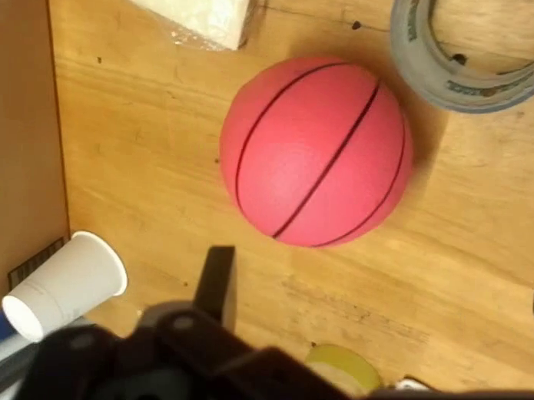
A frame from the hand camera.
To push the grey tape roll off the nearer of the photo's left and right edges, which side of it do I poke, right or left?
Left.

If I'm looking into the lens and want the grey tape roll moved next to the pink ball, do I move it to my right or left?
Right.

